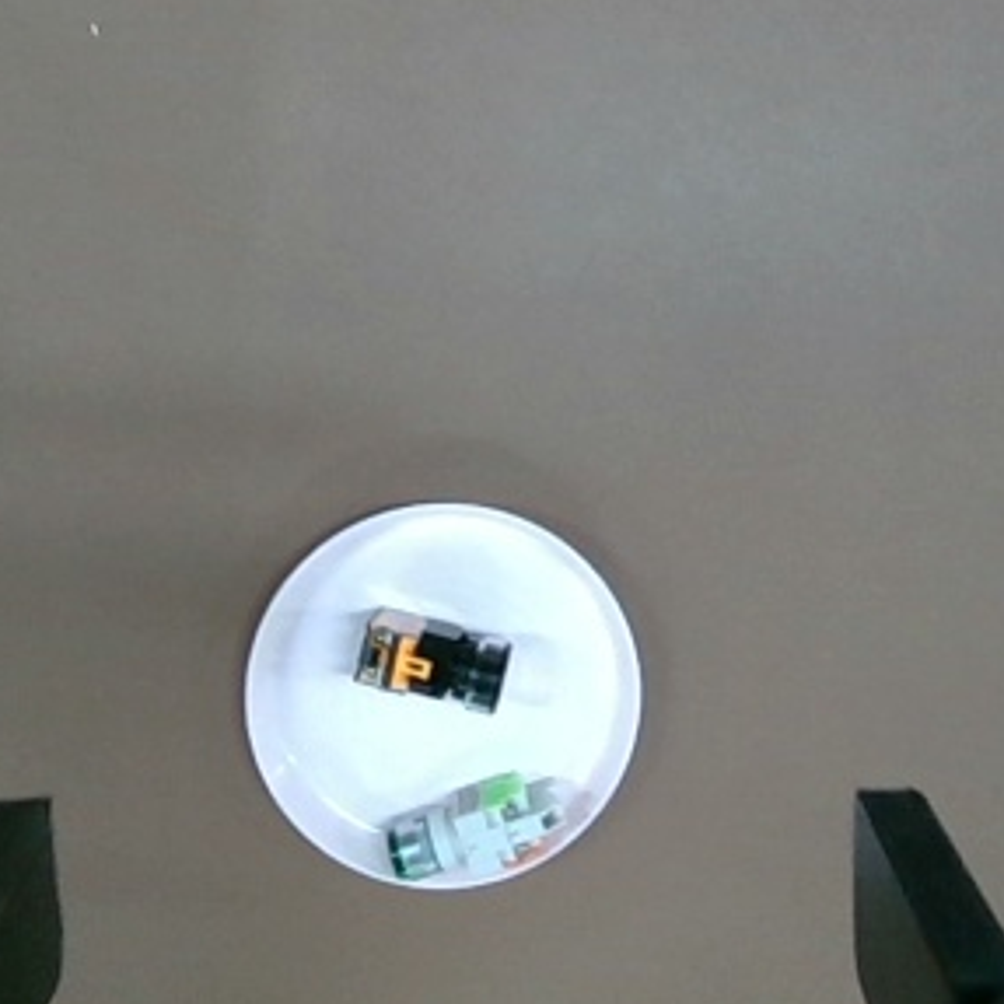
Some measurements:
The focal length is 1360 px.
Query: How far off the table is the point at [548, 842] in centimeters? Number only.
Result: 2.2
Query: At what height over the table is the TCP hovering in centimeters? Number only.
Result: 48.1
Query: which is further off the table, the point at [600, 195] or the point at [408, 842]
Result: point at [408, 842]
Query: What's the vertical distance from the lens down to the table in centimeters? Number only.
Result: 64.1
